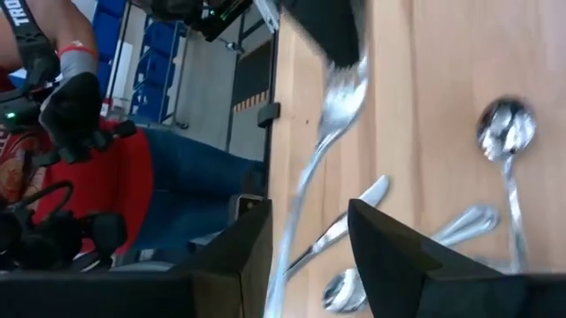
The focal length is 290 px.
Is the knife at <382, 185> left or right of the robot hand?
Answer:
right
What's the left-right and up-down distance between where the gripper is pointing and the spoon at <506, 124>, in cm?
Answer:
15.7 right, then 0.6 up
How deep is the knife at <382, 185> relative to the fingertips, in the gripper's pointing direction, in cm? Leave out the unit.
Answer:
16.5
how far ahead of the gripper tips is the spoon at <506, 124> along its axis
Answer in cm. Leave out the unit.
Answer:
11.4
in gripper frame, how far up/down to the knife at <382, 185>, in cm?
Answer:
6.9 down
